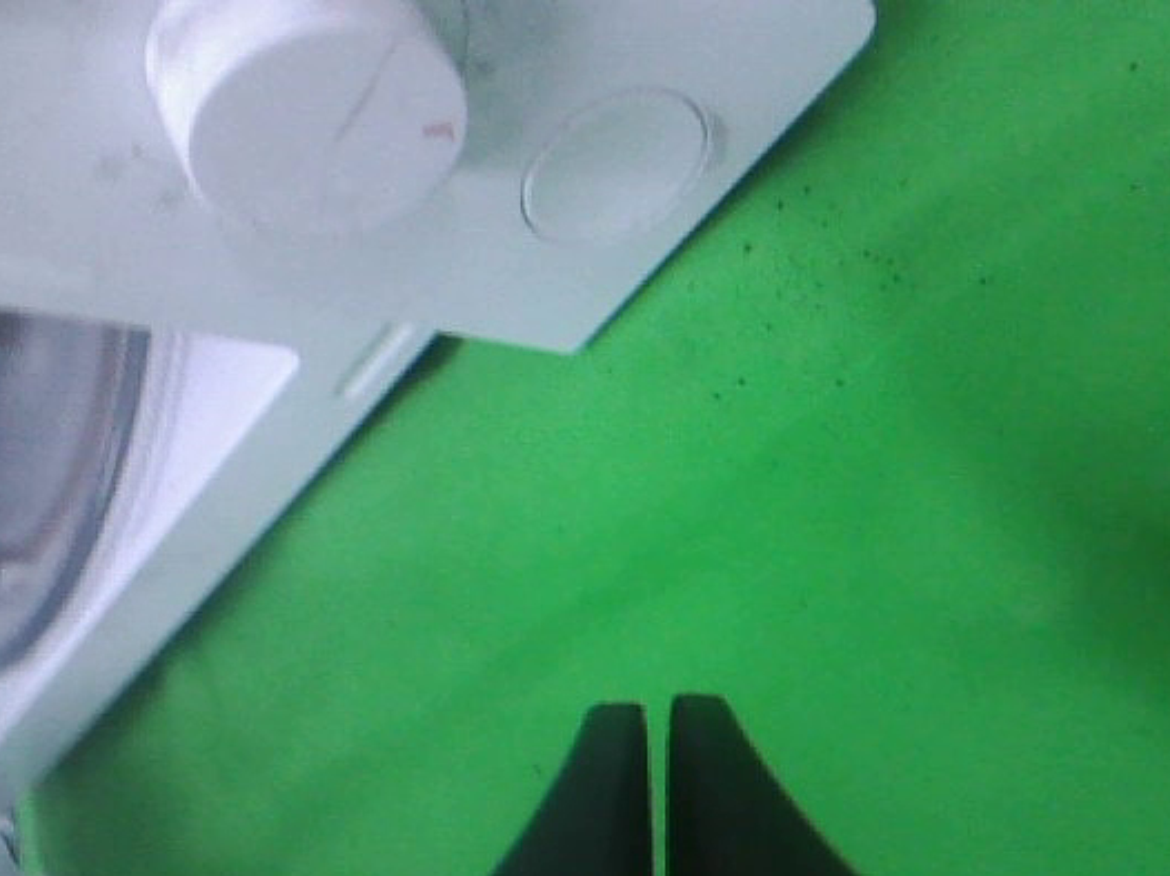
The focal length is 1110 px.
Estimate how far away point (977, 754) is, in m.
0.189
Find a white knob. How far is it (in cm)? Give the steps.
Location: (314, 112)
Edge pixels: (163, 116), (465, 116)
Size in the image = 465 - 163 = 302 px
Real size ≈ 3.6 cm
Depth = focal length × real size / size in the image = 1110 × 3.6 / 302 = 13.2 cm
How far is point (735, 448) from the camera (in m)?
0.223
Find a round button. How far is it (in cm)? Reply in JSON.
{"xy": [617, 167], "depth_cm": 18.6}
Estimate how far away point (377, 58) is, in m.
0.130
